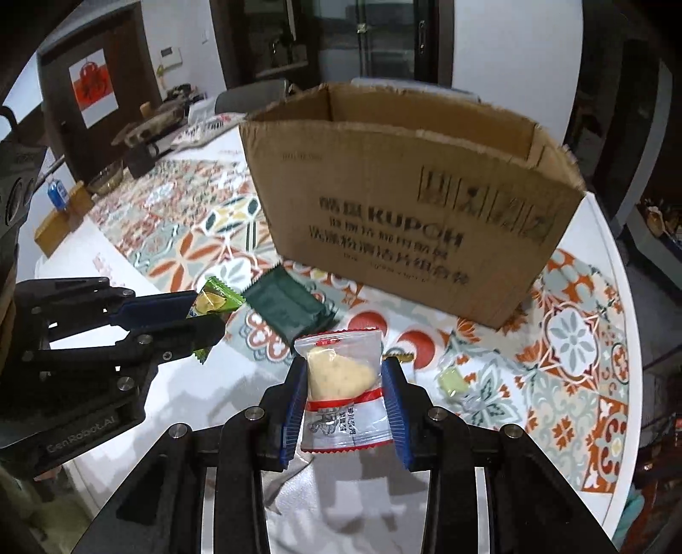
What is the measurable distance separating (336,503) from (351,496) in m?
0.012

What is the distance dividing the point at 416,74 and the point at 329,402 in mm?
1495

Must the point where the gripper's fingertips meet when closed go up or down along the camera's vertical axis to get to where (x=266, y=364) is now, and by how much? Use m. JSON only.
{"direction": "down", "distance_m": 0.023}

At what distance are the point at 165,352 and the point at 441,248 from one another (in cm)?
17.0

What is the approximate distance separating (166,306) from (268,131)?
127mm

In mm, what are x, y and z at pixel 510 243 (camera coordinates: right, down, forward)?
(99, -30, 134)

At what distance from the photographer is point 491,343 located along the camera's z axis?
7.97 inches

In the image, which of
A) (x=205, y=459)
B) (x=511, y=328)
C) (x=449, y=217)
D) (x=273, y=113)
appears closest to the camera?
(x=205, y=459)

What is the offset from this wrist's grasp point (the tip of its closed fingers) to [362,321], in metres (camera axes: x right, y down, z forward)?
(0.014, -0.013, 0.097)

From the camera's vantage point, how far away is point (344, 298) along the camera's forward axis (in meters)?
0.241

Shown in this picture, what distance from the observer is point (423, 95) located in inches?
7.66

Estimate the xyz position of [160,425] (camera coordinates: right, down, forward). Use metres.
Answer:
(-0.169, 0.121, 0.173)

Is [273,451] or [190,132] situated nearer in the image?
[273,451]

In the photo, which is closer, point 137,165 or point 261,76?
point 137,165

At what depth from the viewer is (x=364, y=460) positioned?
0.522 ft

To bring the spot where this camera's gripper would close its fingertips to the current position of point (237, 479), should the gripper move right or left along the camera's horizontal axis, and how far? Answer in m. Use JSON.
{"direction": "left", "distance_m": 0.028}

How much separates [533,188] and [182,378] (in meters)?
0.298

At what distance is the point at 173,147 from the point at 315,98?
0.669 metres

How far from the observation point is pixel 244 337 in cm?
22.4

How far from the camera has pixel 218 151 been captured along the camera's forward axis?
0.528 m

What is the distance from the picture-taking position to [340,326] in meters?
0.224

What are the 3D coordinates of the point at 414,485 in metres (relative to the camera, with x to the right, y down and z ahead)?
(0.049, 0.134, 0.144)

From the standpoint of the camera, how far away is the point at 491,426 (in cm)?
16.1

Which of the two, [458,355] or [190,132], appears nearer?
[458,355]

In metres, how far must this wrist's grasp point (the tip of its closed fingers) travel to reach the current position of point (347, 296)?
0.118

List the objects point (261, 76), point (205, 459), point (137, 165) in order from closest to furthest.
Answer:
1. point (205, 459)
2. point (137, 165)
3. point (261, 76)

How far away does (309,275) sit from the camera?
26.1 centimetres
